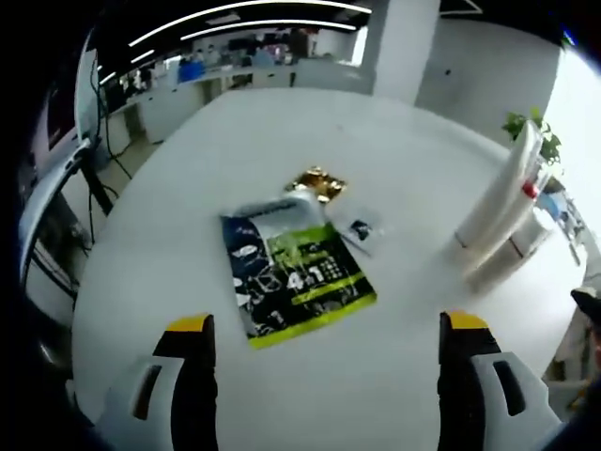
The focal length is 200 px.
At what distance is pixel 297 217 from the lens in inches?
8.68

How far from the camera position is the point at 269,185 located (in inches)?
10.04

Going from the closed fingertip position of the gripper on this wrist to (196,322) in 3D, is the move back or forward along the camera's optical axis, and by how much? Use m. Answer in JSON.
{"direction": "back", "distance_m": 0.044}

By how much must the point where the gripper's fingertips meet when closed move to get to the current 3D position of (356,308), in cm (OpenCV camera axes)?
(3.4, 1.6, 3.8)

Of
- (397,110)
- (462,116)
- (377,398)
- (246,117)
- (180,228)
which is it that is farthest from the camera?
(462,116)

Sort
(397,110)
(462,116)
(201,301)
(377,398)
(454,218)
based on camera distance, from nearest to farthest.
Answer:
(377,398) < (201,301) < (454,218) < (397,110) < (462,116)

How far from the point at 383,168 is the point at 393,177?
0.025 meters

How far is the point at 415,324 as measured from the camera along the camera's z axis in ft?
0.508

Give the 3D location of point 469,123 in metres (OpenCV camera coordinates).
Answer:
(1.984, -1.434, 1.795)

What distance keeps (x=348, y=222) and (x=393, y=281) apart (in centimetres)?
8.3

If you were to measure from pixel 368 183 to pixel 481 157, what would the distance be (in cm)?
62.9

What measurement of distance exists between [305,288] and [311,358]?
6.1 cm

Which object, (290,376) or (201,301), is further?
(201,301)

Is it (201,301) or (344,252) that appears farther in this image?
(344,252)

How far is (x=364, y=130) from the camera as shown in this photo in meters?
0.429

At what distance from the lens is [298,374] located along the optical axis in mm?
122

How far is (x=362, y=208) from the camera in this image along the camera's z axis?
24.5 centimetres

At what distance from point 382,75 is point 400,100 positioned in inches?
18.07

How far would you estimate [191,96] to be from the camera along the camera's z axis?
4.821ft

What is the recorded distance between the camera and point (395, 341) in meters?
0.144

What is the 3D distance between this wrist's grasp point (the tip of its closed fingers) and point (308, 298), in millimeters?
40

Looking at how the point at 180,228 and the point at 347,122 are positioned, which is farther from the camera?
the point at 347,122

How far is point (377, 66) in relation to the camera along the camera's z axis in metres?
1.724

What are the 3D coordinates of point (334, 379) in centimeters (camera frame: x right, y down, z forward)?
(1.1, 11.3, 12.2)

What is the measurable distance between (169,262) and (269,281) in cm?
11.5

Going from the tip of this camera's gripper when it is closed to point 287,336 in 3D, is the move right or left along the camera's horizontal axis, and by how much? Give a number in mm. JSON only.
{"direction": "left", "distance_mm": 23}

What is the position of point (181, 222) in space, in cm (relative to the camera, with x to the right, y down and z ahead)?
(-16.8, -1.1, 20.0)
